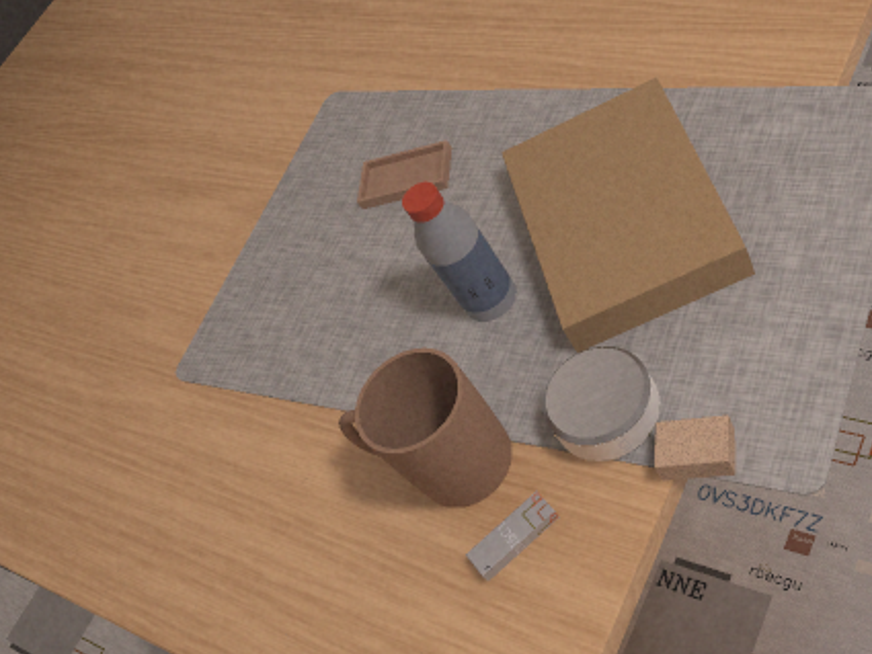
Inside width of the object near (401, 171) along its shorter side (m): 0.05m
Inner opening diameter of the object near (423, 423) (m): 0.08m
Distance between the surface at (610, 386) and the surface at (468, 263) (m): 0.16m
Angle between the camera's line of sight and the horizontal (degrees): 47 deg
